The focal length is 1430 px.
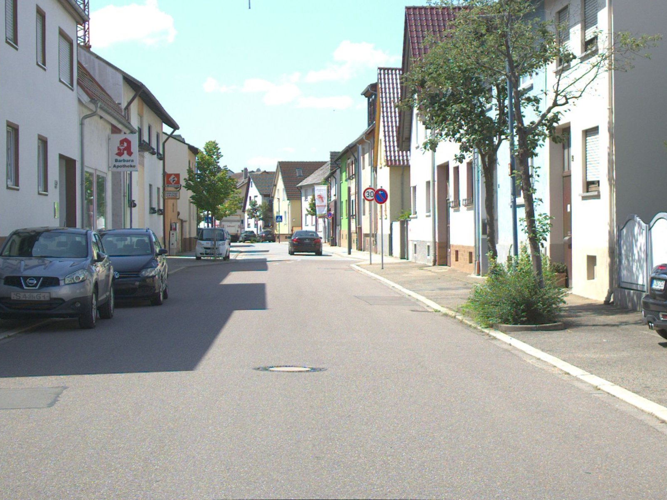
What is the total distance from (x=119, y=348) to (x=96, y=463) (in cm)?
904

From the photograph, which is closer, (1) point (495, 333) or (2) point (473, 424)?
(2) point (473, 424)

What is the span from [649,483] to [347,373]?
633cm

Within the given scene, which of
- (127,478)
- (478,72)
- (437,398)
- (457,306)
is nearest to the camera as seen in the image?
(127,478)

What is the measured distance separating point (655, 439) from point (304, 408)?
289cm

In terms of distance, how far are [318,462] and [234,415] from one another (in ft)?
7.74

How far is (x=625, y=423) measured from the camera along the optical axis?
11.1m

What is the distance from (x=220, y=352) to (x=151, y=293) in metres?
11.6

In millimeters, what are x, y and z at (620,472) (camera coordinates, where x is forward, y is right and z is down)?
(8992, 1800, 1389)

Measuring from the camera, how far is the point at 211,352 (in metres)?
17.3

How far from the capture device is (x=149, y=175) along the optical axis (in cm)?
5828

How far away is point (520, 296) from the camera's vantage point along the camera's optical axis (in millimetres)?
21156

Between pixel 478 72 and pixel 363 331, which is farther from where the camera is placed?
pixel 478 72

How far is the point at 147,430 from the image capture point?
34.5ft

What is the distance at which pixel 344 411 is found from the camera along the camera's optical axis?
1169 cm

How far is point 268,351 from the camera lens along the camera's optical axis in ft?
56.7

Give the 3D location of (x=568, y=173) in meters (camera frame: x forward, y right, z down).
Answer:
(31.50, 5.18, -1.68)

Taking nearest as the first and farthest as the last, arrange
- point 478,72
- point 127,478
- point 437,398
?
point 127,478
point 437,398
point 478,72

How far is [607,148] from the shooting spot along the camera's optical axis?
27725 mm

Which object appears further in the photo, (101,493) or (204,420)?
(204,420)

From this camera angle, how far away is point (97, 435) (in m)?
10.4

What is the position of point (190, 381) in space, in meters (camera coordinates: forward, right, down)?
(13.98, -1.40, 1.28)

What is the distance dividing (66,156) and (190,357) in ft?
64.4
